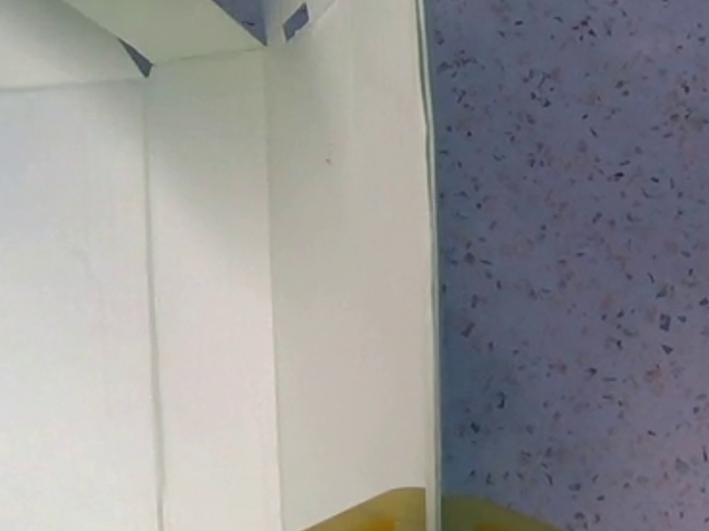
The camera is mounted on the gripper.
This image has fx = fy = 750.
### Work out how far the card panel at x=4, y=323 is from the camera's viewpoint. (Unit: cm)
Close to 21.7 centimetres.

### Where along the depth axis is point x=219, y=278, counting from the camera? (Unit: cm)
Its depth is about 20.9 centimetres.

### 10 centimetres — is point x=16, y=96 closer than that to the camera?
no

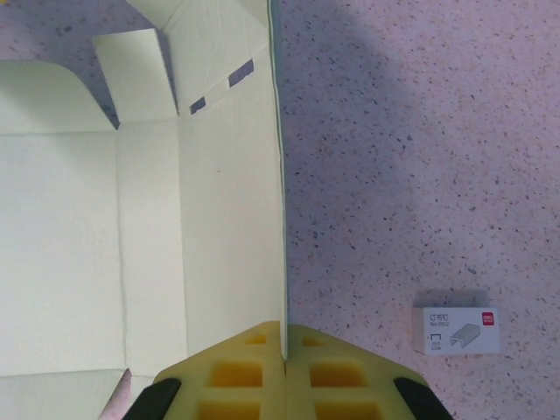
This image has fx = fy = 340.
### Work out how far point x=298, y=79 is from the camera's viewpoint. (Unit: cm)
Close to 25.5 centimetres.

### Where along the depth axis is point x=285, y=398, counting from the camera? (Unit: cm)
Its depth is about 5.8 centimetres.

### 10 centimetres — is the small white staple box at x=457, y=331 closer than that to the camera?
no

